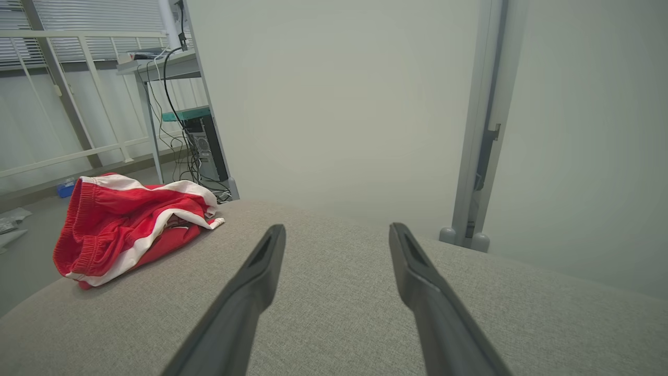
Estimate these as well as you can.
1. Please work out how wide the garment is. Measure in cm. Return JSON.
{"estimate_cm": 14.8}
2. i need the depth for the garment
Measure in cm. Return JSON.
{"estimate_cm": 40.3}
